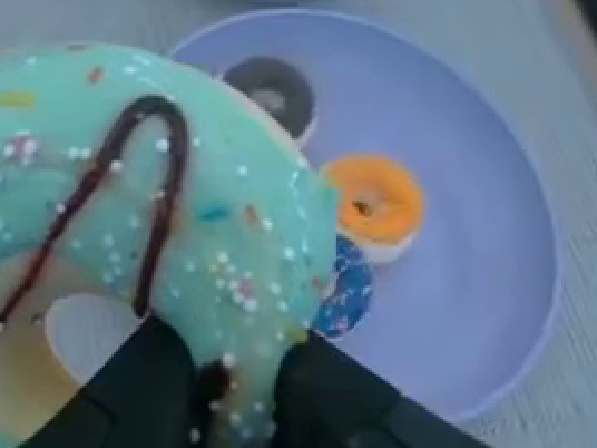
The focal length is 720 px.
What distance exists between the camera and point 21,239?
9.0 cm

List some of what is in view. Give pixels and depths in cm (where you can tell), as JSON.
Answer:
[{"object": "dark mini", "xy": [270, 94]}, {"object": "green-iced donut", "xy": [74, 255], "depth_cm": 9.1}, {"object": "orange mini", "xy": [375, 197], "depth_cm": 32.8}, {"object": "lilac plate", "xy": [475, 277], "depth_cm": 34.8}]

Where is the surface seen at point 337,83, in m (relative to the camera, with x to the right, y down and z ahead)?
(0.017, -0.069, 0.368)

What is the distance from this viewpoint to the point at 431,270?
0.345 metres

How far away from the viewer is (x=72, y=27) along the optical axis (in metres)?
0.337

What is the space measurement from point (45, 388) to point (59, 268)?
0.066 ft

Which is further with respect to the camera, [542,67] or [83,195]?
[542,67]

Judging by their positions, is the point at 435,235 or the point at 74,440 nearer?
the point at 74,440

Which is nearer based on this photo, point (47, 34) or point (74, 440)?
point (74, 440)

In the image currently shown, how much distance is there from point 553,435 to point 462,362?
0.175 ft

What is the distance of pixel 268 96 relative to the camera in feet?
1.093

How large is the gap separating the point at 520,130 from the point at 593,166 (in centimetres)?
4.3

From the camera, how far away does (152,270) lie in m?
0.091

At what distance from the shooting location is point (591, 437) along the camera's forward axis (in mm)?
343

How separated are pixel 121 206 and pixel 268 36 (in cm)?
27.5

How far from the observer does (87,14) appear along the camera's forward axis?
34.3 cm

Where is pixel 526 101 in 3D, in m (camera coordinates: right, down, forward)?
(0.118, -0.065, 0.422)

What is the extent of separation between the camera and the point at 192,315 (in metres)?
0.089
